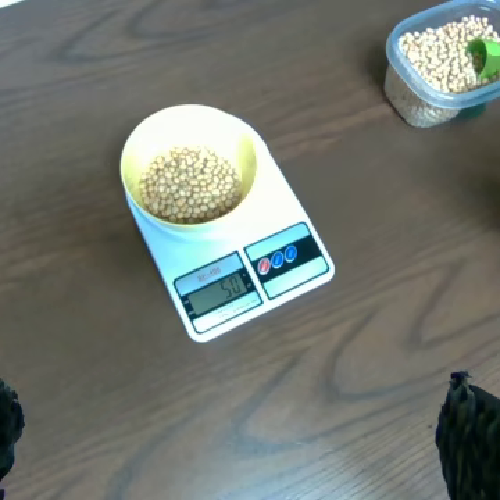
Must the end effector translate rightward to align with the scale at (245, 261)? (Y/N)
Y
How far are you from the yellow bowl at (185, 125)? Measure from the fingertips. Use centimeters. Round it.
36 centimeters
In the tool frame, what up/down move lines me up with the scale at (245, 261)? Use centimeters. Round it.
down by 12 centimeters
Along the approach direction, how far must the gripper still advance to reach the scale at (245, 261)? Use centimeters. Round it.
31 centimeters
